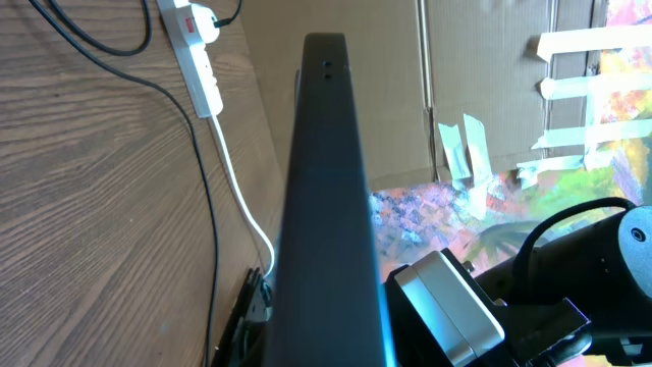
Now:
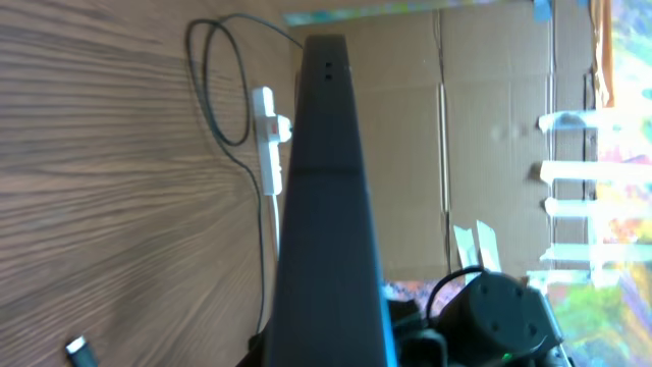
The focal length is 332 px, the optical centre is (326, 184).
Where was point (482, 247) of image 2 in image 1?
[470, 143]
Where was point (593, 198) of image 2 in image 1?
[596, 72]
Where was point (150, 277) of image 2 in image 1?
out of view
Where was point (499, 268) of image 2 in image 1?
[488, 164]
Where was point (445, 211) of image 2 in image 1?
[428, 108]
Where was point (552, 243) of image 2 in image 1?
[546, 129]
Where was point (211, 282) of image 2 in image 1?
[122, 249]
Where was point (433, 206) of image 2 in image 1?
[415, 104]
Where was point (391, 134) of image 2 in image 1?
[359, 19]
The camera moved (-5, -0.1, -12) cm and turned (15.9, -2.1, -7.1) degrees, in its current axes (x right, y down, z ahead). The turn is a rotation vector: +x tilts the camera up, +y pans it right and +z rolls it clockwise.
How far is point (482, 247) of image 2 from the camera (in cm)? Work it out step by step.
Match in image 1: (470, 143)
Lens distortion: small
Corrected for the turn = (470, 143) rotated by (-15.9, 2.1, 7.1) degrees = (485, 255)
Disparity in y = 255 - 247 = 8 px, too small to triangulate
Estimated depth ≈ 102.9 cm
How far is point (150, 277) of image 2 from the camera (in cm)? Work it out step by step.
Match in image 1: out of view, so can't triangulate
Estimated depth ≈ 29.9 cm
